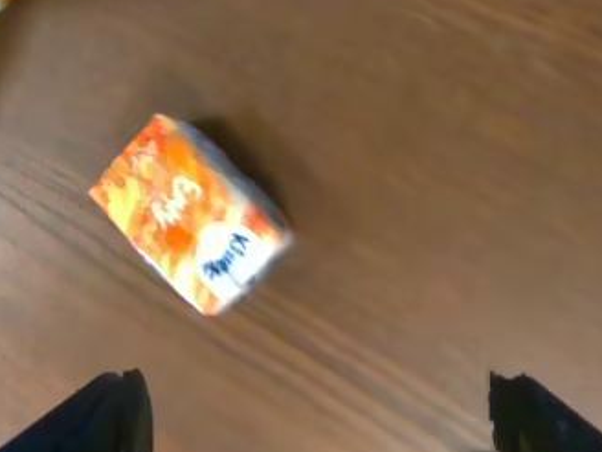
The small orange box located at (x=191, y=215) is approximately 55 mm in width.
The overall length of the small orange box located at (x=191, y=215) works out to 78 mm.
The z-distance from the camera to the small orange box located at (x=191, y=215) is 242 mm.
